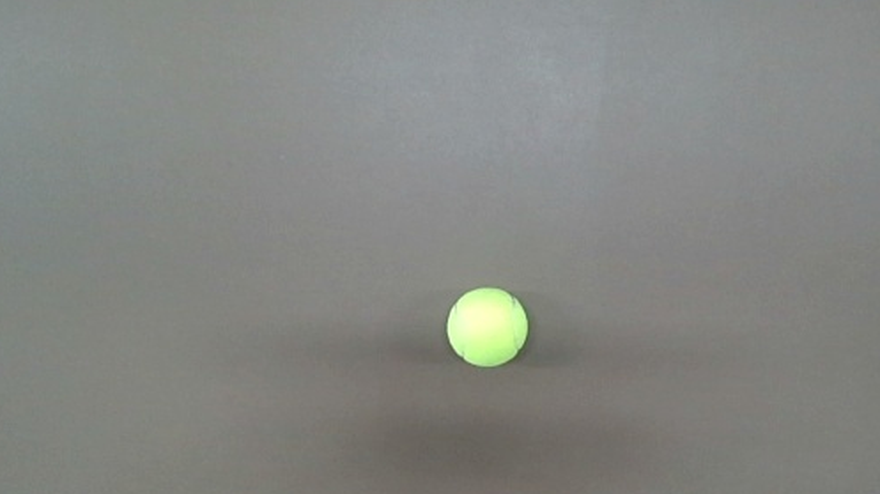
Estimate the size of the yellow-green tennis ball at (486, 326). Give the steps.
Actual span: about 6.4 cm
Opposite edges: (447, 326), (526, 326)
Apparent span = 526 - 447 = 79 px
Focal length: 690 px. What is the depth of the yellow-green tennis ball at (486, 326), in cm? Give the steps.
Depth = focal length * actual span / apparent span = 690 * 6.4 / 79 = 55.9 cm
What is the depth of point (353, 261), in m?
0.587
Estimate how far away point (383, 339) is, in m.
0.599
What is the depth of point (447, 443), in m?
0.614
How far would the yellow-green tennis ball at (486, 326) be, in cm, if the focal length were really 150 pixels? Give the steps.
Depth = focal length * actual span / apparent span = 150 * 6.4 / 79 = 12.2 cm
